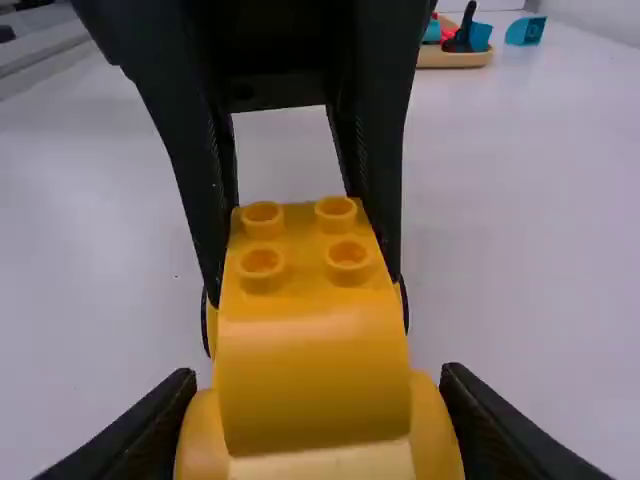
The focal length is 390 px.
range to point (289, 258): 8.6 cm.
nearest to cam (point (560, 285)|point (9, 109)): Point (560, 285).
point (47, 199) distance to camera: 21.4 cm.
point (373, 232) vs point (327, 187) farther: Point (327, 187).
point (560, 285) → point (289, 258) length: 12.1 cm.
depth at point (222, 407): 7.0 cm.
